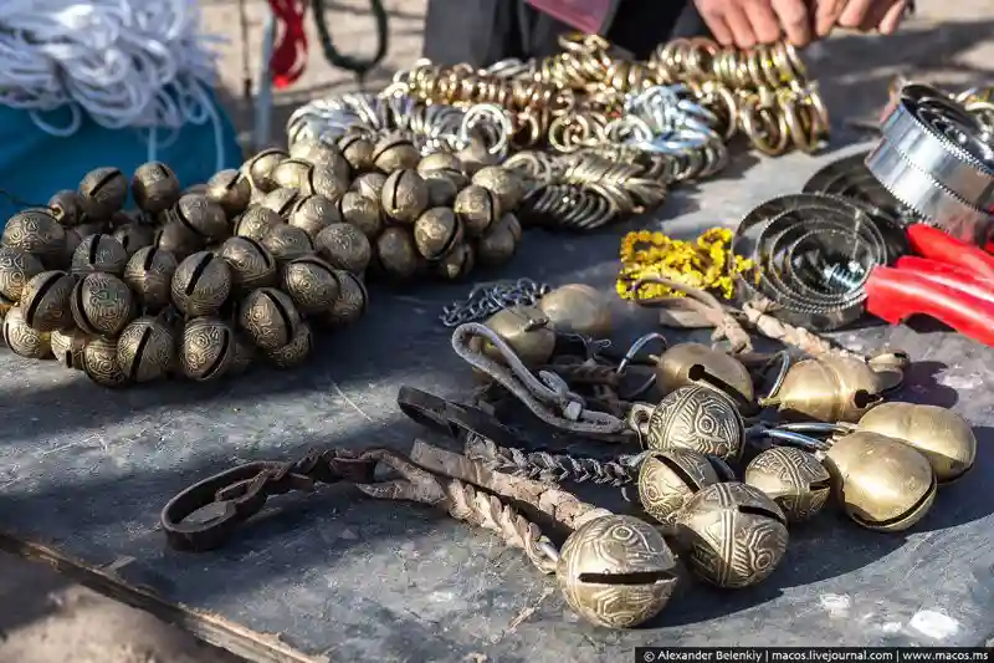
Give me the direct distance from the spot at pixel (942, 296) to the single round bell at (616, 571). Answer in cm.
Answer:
My estimate is 29.7 cm.
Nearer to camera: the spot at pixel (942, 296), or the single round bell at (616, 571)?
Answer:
That would be the single round bell at (616, 571).
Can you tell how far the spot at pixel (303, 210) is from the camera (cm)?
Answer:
Somewhere near 78.2 cm.
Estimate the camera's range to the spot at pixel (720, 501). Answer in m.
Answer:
I'd say 0.583 m.
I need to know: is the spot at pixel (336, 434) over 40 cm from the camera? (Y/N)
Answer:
Y
